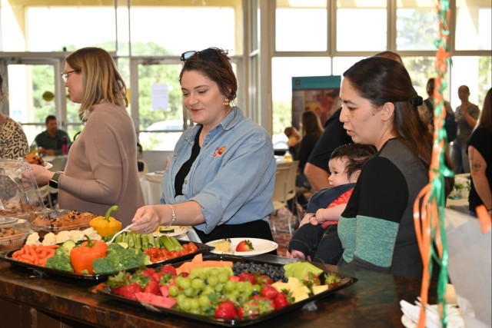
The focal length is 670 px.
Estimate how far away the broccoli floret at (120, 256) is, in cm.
196.4
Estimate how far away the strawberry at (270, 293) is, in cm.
160.6
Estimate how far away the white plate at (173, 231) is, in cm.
264.8
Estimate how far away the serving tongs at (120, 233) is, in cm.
220.3
